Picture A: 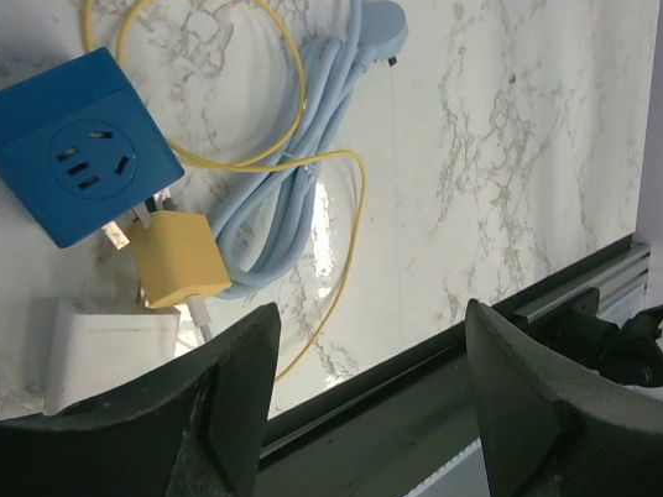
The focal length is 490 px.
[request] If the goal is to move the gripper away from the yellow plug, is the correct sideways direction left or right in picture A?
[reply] right
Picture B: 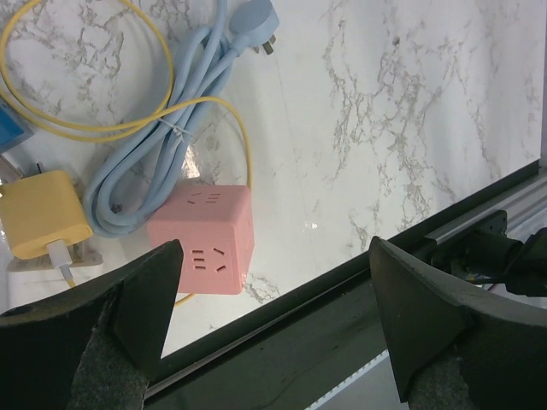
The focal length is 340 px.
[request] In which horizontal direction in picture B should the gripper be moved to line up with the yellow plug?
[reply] left
